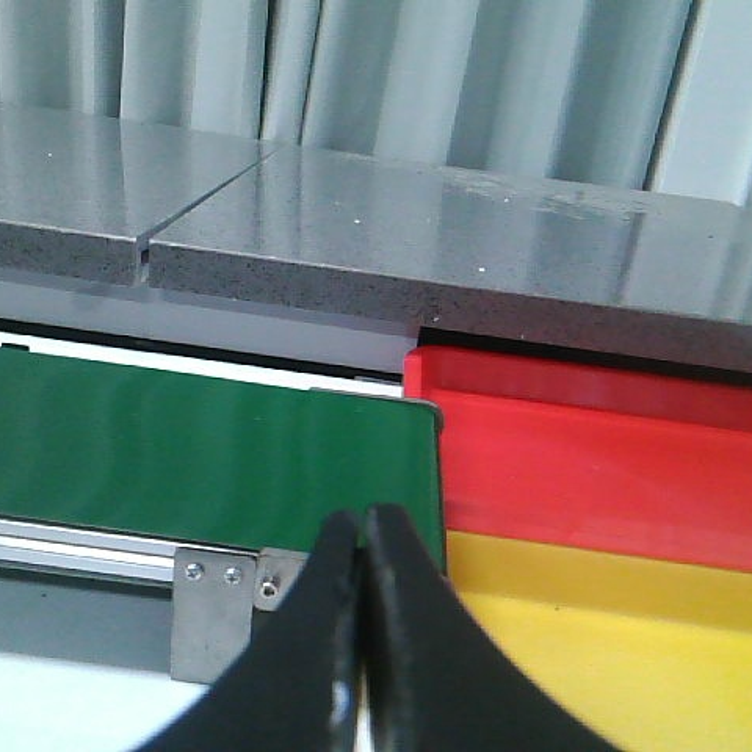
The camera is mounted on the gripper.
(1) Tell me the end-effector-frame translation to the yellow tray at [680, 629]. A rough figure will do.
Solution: You'd move 0.16 meters to the right, 0.20 meters down and 0.22 meters forward.
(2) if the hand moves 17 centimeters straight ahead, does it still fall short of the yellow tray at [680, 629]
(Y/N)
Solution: Y
